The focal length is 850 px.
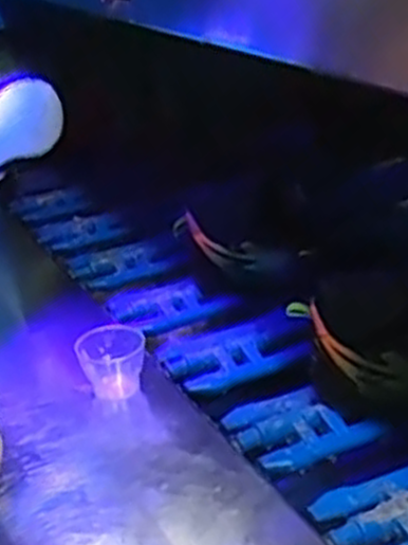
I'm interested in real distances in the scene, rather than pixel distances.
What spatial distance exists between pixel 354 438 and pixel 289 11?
0.524 metres

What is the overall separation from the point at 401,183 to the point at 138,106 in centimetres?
41.2

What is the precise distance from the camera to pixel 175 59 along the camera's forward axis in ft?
4.304

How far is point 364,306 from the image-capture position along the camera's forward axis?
770 mm

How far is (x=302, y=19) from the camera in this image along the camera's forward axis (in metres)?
1.047

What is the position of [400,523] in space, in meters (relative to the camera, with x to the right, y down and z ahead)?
(0.148, 0.192, 0.661)

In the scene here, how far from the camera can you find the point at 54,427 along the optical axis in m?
0.750

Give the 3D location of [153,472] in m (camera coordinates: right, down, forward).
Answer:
(-0.041, 0.163, 0.681)

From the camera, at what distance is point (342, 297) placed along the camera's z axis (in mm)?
772

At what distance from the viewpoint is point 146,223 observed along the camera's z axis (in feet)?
4.007

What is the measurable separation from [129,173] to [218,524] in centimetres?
84.6

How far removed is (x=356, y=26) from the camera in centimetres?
104.3

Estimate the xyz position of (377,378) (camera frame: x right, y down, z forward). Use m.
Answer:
(0.151, 0.094, 0.766)

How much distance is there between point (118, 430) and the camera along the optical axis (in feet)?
2.428

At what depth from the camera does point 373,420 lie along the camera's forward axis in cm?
79.9
